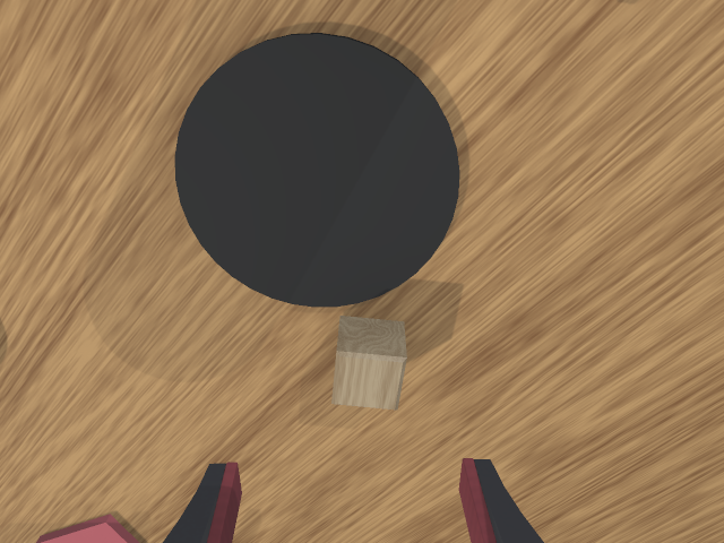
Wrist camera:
Lateral shift needed to align the end effector with the spot at pixel (207,104)? Round it. Left by 2 inches.
Need the left-right offset of the spot at pixel (187,423) wrt the fingertips. Round it. Left by 3 inches.
Right or left: which way to slide the gripper toward the coaster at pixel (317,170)? Left.
Should the hand be moved left or right to match up with the spot at pixel (424,337)? Right.
